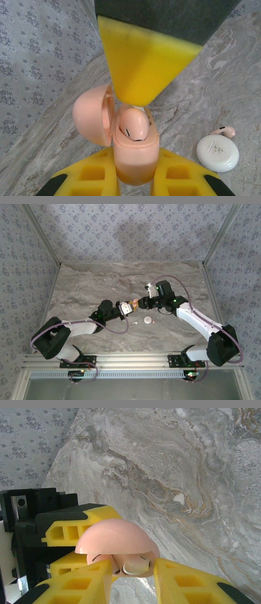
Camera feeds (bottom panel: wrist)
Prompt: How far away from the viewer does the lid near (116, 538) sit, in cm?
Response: 8.3 centimeters.

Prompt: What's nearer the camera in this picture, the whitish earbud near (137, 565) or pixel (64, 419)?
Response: The whitish earbud near (137, 565).

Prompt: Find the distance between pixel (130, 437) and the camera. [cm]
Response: 38.2 centimeters.

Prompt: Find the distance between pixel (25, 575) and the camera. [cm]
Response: 12.4 centimeters.

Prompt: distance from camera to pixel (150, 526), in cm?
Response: 29.2 centimeters.

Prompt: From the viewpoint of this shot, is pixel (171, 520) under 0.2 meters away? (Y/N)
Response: N.

